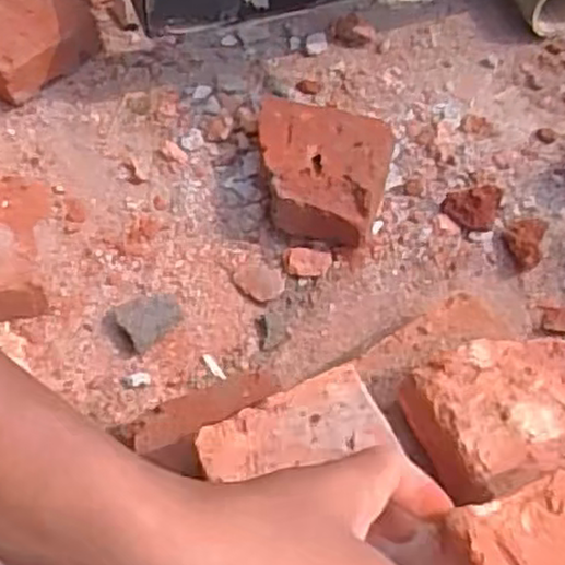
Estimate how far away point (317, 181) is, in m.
0.605
